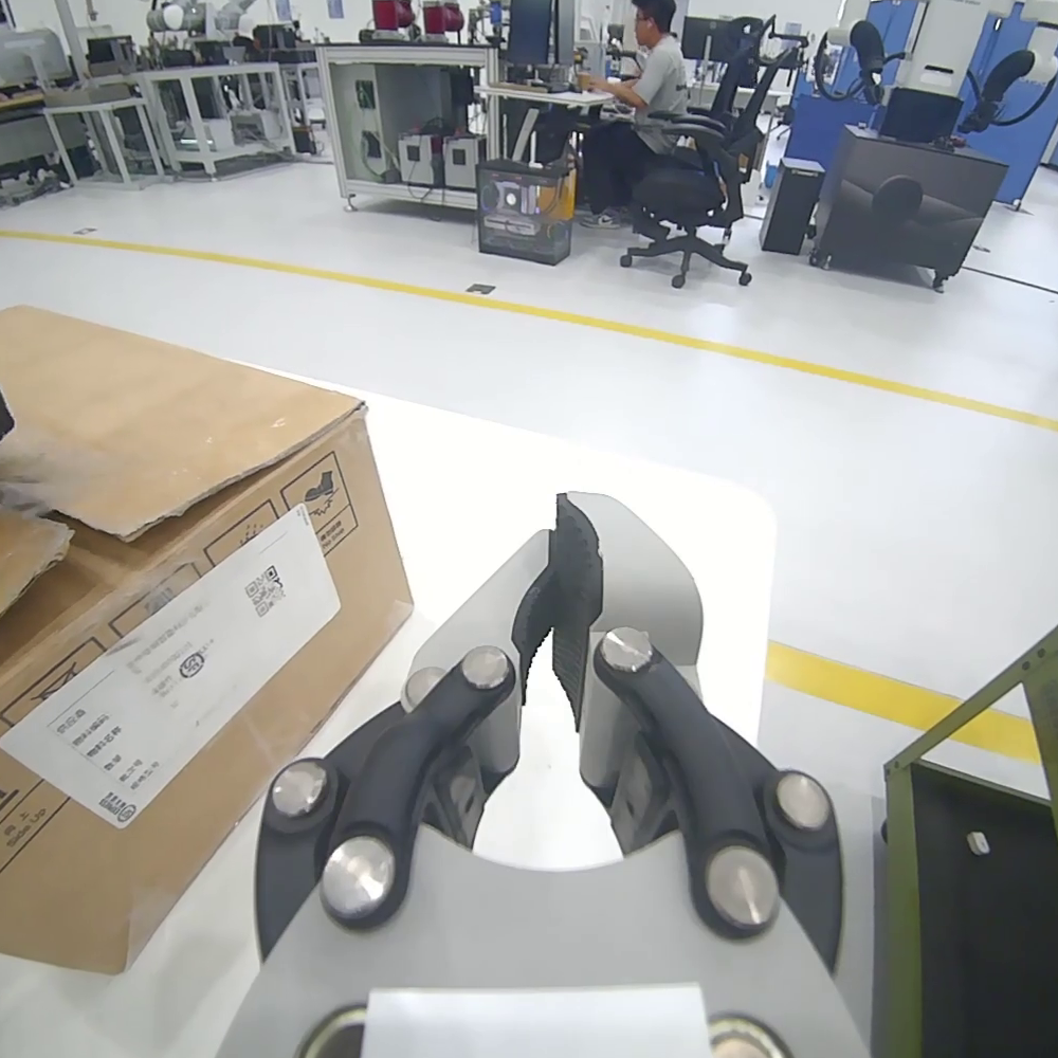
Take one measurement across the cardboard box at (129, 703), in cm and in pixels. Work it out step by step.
Real size ≈ 27.1 cm
Endpoints: (69, 965), (210, 357)
Size in the image = √((210 - 69)² + (965 - 357)²) = 624 px
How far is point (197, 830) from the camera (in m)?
0.226
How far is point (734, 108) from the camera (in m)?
2.528
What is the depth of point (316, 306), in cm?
219.2
